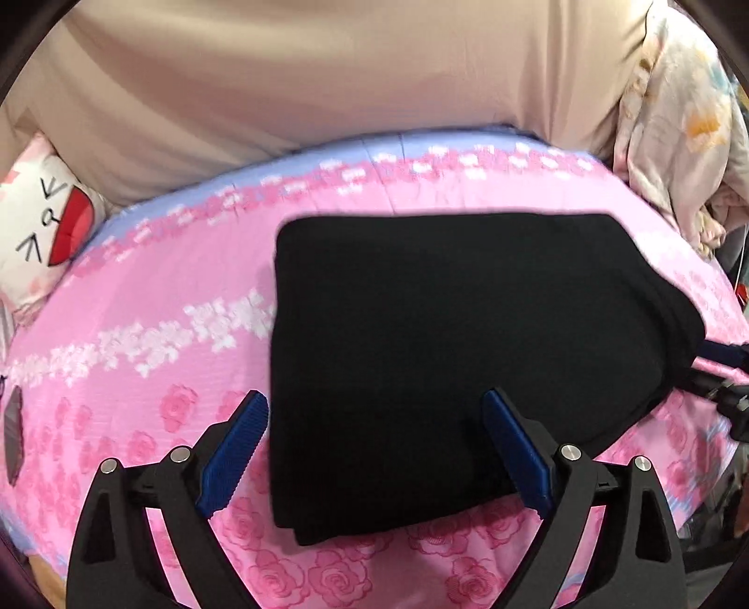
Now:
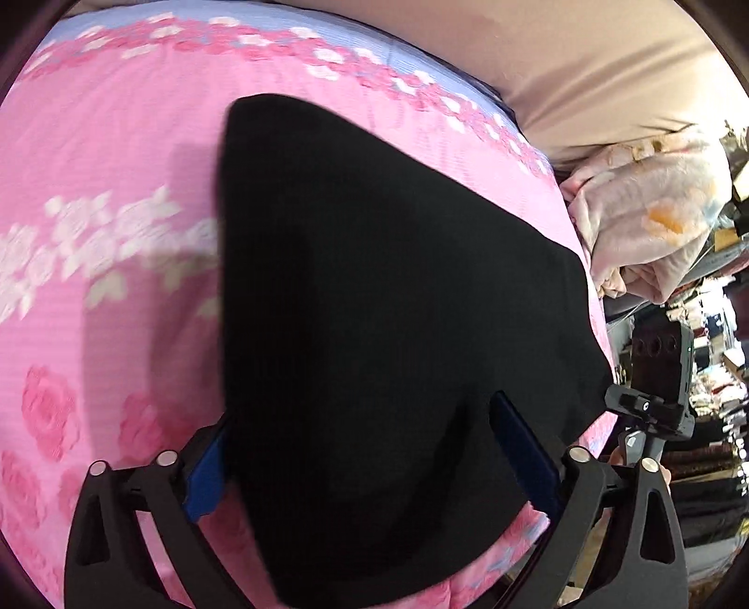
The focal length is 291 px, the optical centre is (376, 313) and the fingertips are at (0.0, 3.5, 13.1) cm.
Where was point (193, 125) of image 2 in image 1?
[266, 253]
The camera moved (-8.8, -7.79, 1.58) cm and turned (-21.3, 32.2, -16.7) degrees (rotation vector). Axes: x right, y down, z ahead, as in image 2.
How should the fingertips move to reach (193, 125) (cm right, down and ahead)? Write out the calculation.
Same point in image 1: (266, 253)
Lens distortion: too large to triangulate
Estimated depth ~ 13.2 cm
Right of the camera ~ -12.0 cm
Down from the camera ~ -12.3 cm
Offset = (right, down, depth) - fingertips = (-12.0, -12.3, 13.2) - (0.0, 3.5, 13.1) = (-12.0, -15.8, 0.1) cm
Would the fingertips close on that exact spot? no
